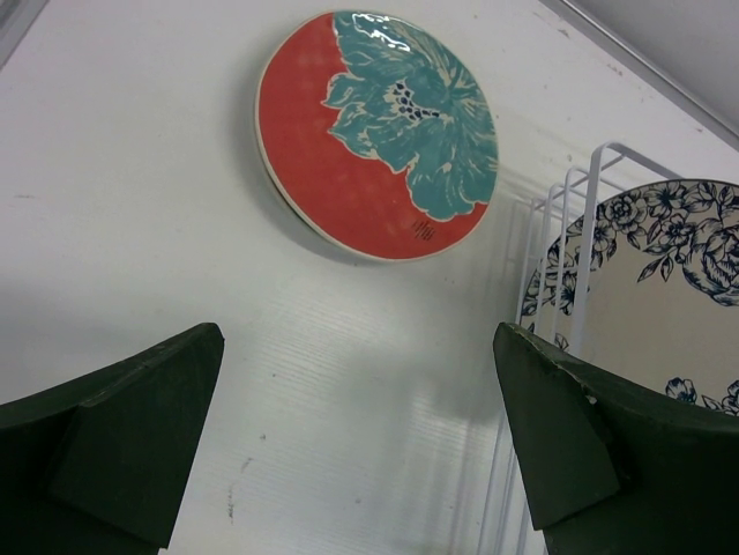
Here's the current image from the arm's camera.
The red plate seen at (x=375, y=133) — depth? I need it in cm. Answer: The red plate seen at (x=375, y=133) is at a depth of 37.4 centimeters.
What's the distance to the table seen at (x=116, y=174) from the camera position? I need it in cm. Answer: The distance from the camera to the table seen at (x=116, y=174) is 32.2 centimeters.
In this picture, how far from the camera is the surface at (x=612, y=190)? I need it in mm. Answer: The depth of the surface at (x=612, y=190) is 499 millimeters.
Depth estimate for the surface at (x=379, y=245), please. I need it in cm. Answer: The surface at (x=379, y=245) sits 35.0 centimeters from the camera.
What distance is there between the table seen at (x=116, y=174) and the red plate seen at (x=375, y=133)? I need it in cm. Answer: The straight-line distance between the table seen at (x=116, y=174) and the red plate seen at (x=375, y=133) is 20.0 centimeters.
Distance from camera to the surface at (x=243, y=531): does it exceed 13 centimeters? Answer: yes
